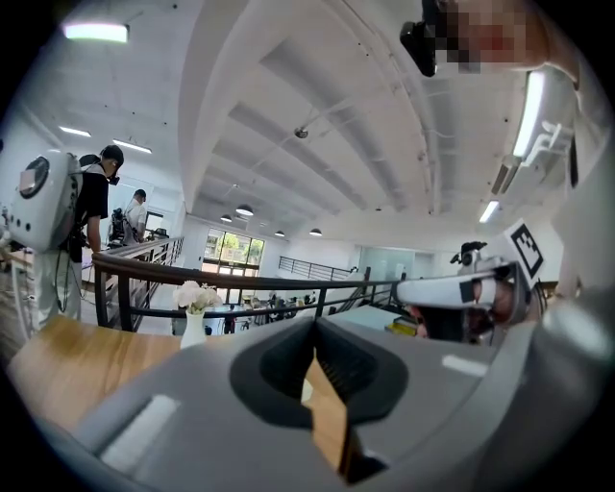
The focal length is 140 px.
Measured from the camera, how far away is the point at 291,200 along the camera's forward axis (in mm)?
4504

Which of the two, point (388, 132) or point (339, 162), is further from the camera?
point (339, 162)

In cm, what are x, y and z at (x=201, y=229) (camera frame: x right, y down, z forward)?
(-370.7, -59.7, 429.7)

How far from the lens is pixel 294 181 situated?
360.1 cm

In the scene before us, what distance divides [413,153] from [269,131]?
8.811 ft

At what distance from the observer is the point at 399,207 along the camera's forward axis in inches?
154.45

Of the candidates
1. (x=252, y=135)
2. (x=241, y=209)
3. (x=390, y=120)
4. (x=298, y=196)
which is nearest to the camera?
(x=390, y=120)

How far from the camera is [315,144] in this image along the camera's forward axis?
7.904 feet

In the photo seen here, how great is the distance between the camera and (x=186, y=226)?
12.939 ft

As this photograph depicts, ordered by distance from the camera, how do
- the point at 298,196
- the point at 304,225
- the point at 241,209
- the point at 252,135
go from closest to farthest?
the point at 252,135
the point at 241,209
the point at 298,196
the point at 304,225

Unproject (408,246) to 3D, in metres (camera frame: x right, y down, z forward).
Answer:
(3.089, -0.001, 3.986)

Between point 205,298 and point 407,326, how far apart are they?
1195mm

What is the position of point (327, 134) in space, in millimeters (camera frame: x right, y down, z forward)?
(310, -1952, 2132)

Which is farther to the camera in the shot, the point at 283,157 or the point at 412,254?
the point at 412,254

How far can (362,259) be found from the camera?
5125mm

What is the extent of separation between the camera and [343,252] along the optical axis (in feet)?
16.896

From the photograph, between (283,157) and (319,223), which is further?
(319,223)

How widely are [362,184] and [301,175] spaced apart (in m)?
1.554

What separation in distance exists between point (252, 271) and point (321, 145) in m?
4.922

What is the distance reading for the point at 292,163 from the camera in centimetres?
297.2

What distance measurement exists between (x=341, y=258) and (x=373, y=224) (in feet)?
5.367

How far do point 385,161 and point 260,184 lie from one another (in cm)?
314.5

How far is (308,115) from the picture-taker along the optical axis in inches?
71.41
